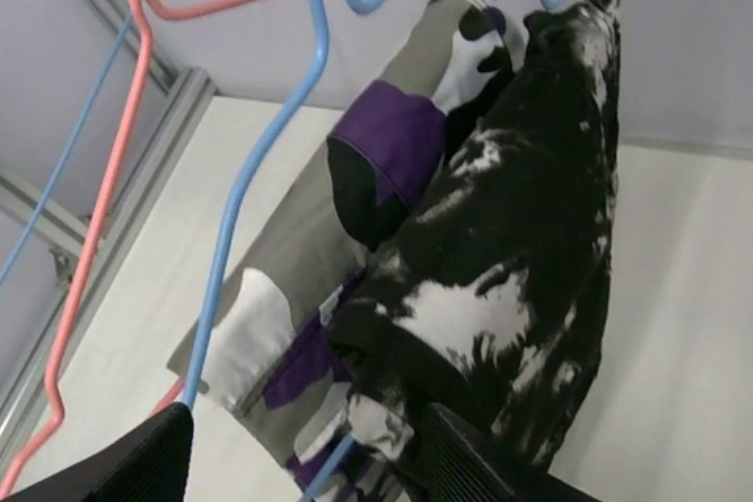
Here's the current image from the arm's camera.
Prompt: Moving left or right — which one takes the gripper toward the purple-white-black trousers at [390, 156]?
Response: Right.

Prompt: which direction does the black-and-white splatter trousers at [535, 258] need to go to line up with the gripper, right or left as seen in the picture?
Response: Left.

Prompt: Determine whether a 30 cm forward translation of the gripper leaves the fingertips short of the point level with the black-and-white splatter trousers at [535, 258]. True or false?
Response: False.

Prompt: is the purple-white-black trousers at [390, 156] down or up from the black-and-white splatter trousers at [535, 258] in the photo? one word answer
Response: Up.

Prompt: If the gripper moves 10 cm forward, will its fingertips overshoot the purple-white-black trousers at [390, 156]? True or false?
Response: False.

